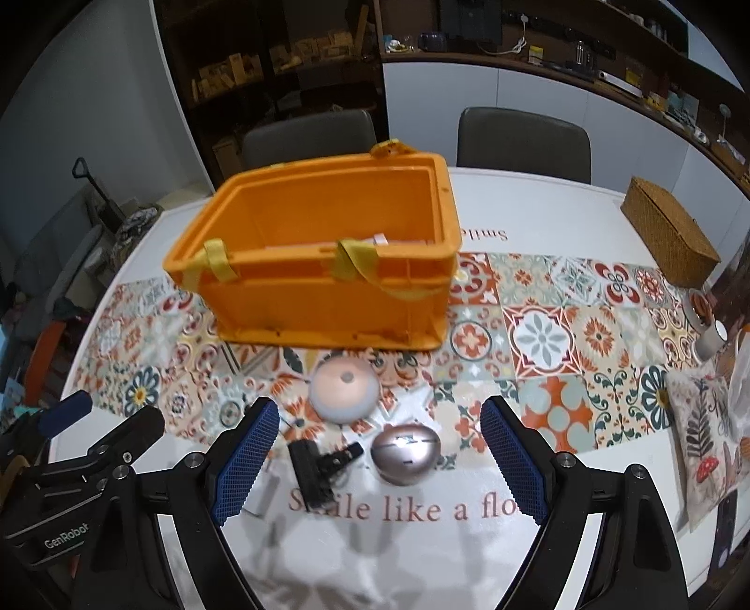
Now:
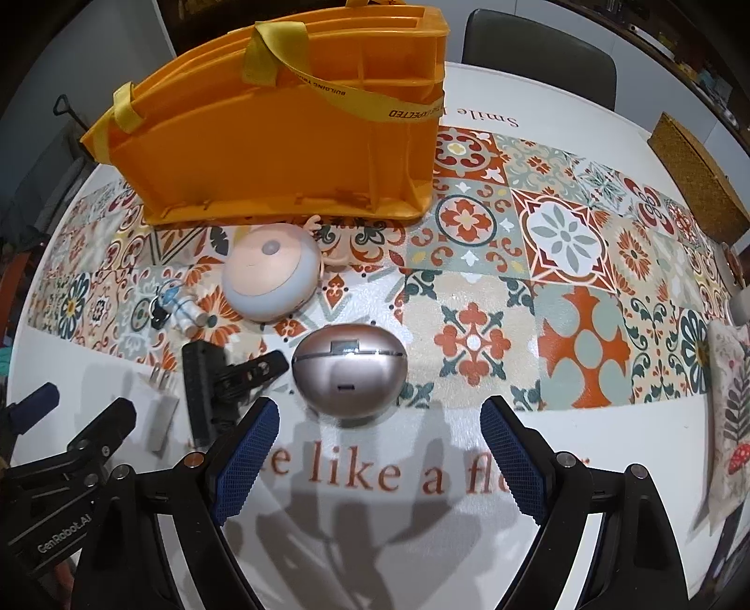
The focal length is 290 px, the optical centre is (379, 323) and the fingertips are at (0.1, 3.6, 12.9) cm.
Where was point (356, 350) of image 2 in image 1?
[411, 440]
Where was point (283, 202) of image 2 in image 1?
[343, 336]
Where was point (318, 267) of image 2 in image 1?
[378, 388]
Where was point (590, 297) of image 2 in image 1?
[560, 382]
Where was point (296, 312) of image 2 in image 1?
[364, 416]
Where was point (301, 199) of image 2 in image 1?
[356, 335]
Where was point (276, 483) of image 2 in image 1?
[360, 524]
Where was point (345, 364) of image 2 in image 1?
[406, 449]
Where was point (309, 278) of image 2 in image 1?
[374, 396]
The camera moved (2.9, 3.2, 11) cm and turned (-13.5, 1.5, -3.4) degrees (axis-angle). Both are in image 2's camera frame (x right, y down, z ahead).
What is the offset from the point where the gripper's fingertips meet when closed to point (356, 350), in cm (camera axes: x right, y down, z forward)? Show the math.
In image 1: (411, 440)
Lens distortion: small
Corrected for the turn = (411, 440) rotated by (13.5, -1.5, 3.4) degrees = (397, 367)
Disparity in x = 397 - 356 = 41 px
Pixels from centre = 397 - 379 = 18 px
Depth = (focal length × move right - pixels from centre × move ahead) / disparity = (290 × 2.9 - 18 × 11) / 41 = (841 - 198) / 41 = 643 / 41 = 15.7 cm
Right of the camera = (x - centre x) × depth / focal length = (356 - 379) × 15.7 / 290 = -1.2 cm
Down from the camera = (y - centre y) × depth / focal length = (350 - 323) × 15.7 / 290 = 1.5 cm
From the fingertips = (right, down, depth) - fingertips = (-1.2, 1.5, 15.7) - (0.1, 3.6, 12.9) = (-1.3, -2.1, 2.8) cm
Would closing now pinch that exact spot? no
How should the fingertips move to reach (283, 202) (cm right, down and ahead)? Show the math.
In image 1: (343, 336)
Lens distortion: too large to triangulate
Depth ≈ 20.6 cm
Right of the camera ≈ -7.6 cm
Down from the camera ≈ -9.6 cm
From the fingertips = (right, down, depth) - fingertips = (-7.6, -9.6, 20.6) - (0.1, 3.6, 12.9) = (-7.7, -13.2, 7.7) cm
Would closing now pinch that exact spot? no
